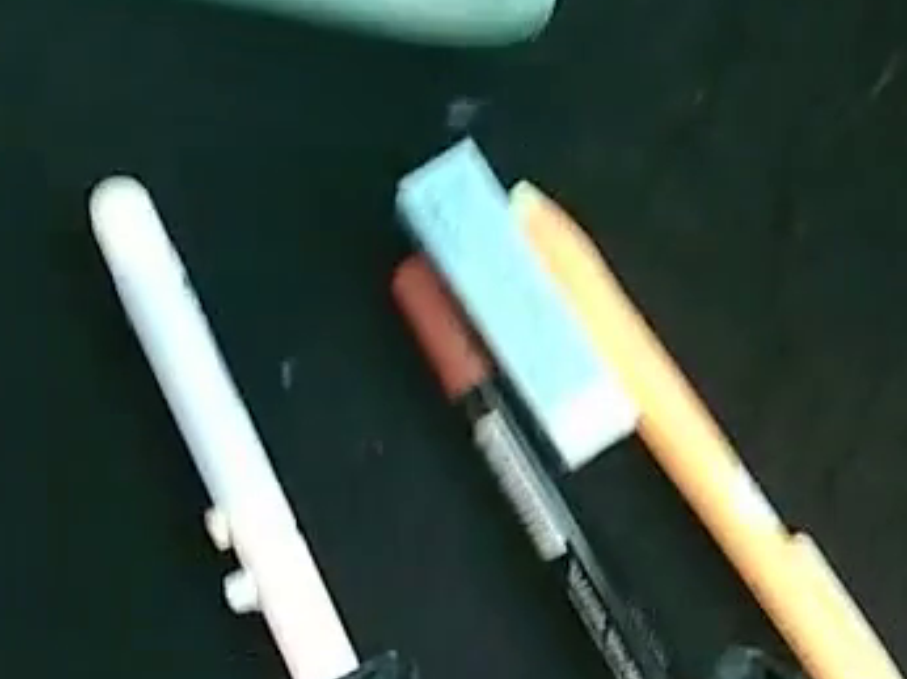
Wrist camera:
If you rotated this photo by 180 degrees, would the white pen @ x=245, y=499 be the lower of the two, compared with the blue eraser?
Options: yes | no

no

Answer true or false: the white pen @ x=245, y=499 is to the left of the blue eraser.
Options: false | true

true

In a vertically flipped version of this photo, is the orange pen @ x=730, y=512 on the right or left?
Options: right | left

right

Panning which way, right or left, would carry the orange pen @ x=730, y=512 out of view before it ever reaches the centre?
Options: left | right

left

Listing them right to left as the camera sees them, which should I name first, the white pen @ x=245, y=499 or the blue eraser?
Options: the blue eraser | the white pen

the blue eraser

